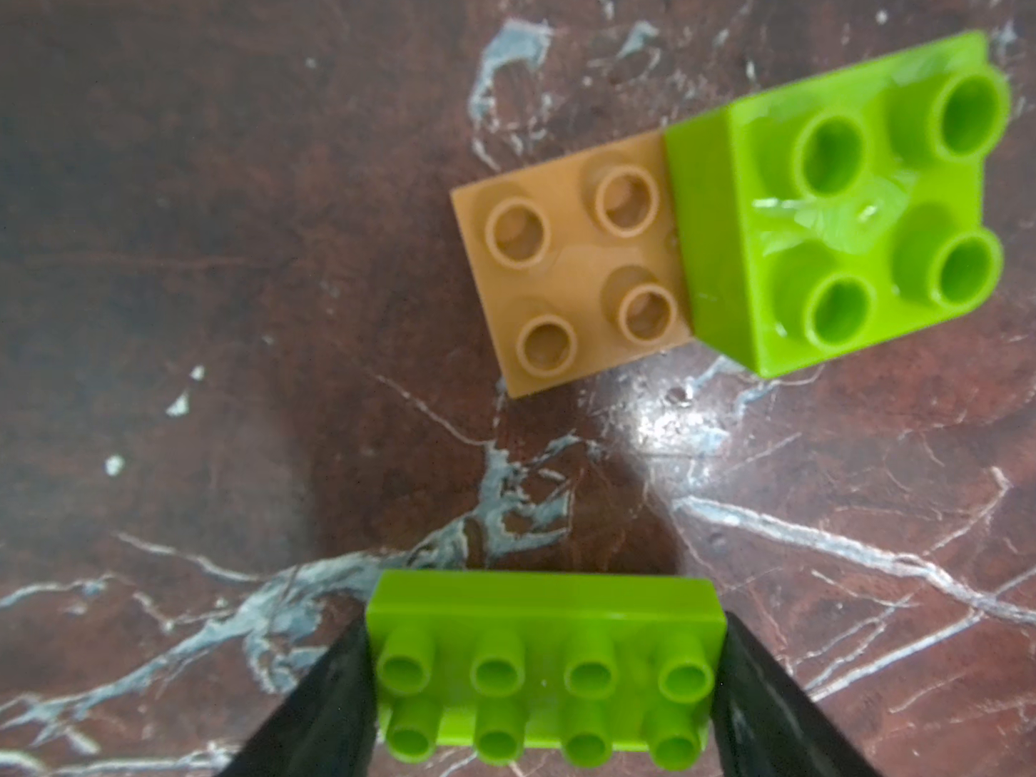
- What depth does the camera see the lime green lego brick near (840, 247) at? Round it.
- About 6 centimetres.
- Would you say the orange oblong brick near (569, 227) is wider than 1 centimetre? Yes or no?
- Yes.
